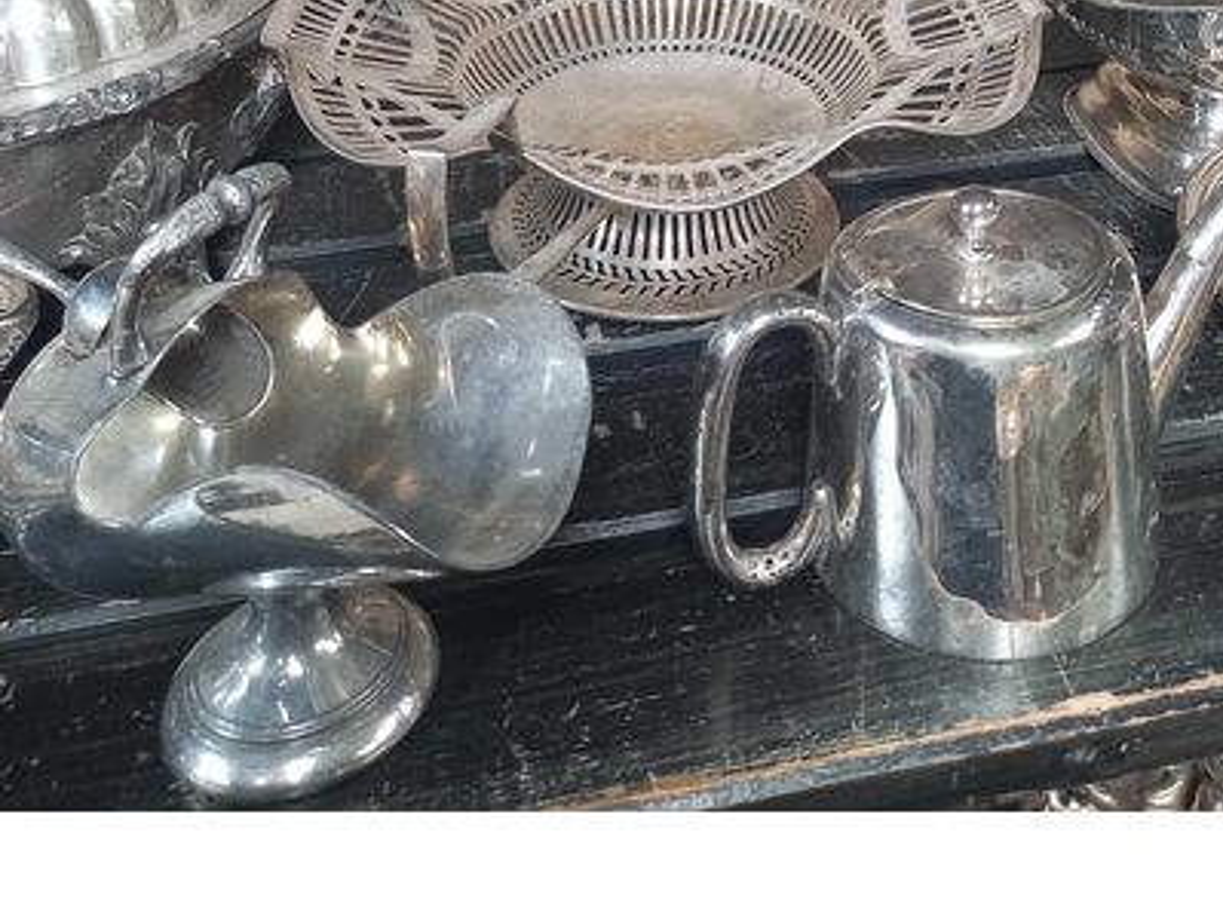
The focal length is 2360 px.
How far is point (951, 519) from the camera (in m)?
0.708
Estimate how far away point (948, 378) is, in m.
0.697
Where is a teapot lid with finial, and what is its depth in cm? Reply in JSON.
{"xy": [976, 255], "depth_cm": 71.4}
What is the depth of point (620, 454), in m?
0.804
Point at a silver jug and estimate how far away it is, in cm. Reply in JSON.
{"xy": [973, 418], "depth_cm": 69.8}
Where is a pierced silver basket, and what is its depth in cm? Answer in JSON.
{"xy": [651, 47], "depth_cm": 93.4}
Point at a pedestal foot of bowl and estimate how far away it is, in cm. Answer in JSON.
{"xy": [298, 690], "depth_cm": 70.2}
